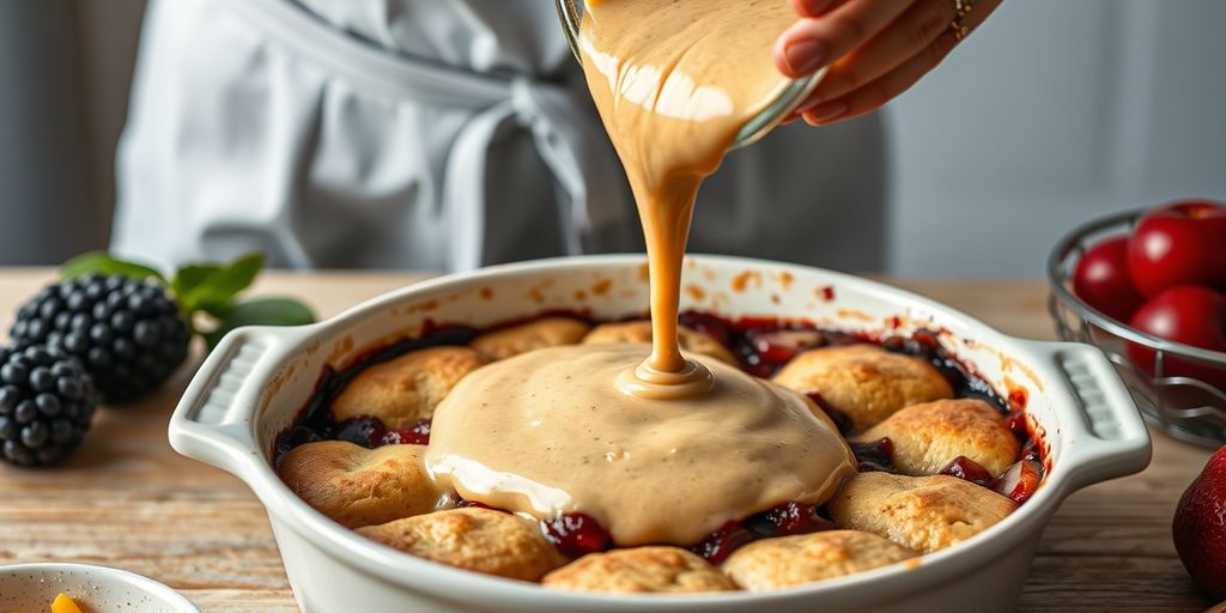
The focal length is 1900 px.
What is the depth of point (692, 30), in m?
0.451
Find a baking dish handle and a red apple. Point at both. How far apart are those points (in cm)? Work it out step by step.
Baking dish handle: pixel (1096, 414), depth ≈ 44.6 cm
Red apple: pixel (1108, 279), depth ≈ 57.2 cm
Difference in the image plane ≈ 4.9 cm
Depth difference = 57.2 - 44.6 = 12.6 cm
Total distance = √(difference in the image plane² + depth difference²) = √(4.9² + 12.6²) = 13.5 cm
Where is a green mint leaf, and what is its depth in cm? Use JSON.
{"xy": [260, 316], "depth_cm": 58.1}
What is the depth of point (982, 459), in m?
0.469
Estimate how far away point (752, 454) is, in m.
0.443
